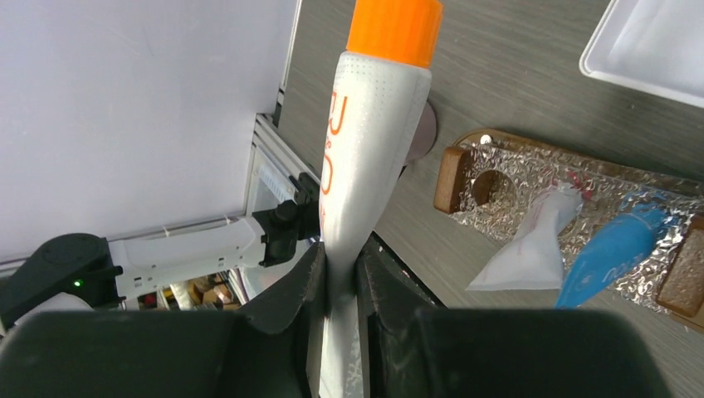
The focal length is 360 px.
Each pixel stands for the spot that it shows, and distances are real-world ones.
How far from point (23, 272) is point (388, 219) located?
1.417ft

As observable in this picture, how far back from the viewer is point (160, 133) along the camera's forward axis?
703 mm

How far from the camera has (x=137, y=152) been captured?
0.699 meters

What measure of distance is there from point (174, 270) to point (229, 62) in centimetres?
43.1

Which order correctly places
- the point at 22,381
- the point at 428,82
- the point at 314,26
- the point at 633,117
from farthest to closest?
the point at 314,26 → the point at 633,117 → the point at 428,82 → the point at 22,381

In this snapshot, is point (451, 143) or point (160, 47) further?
point (160, 47)

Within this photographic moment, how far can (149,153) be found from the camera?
71.4 cm

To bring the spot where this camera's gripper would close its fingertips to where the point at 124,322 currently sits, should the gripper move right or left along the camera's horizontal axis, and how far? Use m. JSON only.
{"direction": "left", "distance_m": 0.018}

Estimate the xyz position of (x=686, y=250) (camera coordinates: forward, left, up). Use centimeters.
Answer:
(20.1, -19.2, -2.7)

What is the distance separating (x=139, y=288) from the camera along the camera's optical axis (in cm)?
44.1

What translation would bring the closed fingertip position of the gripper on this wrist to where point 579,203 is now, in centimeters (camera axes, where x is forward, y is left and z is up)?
(9.9, -16.5, 1.8)

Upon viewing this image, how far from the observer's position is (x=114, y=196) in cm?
72.4

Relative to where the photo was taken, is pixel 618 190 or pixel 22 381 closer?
pixel 22 381

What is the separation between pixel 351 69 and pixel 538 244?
0.153 m

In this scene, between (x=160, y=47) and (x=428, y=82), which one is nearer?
(x=428, y=82)

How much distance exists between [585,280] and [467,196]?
0.466 ft

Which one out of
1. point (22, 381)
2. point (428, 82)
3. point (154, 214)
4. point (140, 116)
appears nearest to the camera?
point (22, 381)

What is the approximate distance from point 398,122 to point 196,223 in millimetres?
880

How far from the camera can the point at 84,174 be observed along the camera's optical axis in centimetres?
66.3

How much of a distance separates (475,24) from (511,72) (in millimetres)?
69

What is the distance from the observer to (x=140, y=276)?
1.424 feet

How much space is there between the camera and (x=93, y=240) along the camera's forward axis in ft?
1.359

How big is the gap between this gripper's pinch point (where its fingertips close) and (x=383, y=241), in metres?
0.411

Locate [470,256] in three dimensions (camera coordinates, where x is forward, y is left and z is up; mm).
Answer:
(437, -150, -65)

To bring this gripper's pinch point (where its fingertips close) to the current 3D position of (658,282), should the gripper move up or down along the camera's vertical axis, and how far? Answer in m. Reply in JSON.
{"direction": "down", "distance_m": 0.030}

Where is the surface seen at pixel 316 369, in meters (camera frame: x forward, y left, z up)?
(0.086, 0.007, -0.040)

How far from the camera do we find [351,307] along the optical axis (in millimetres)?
125
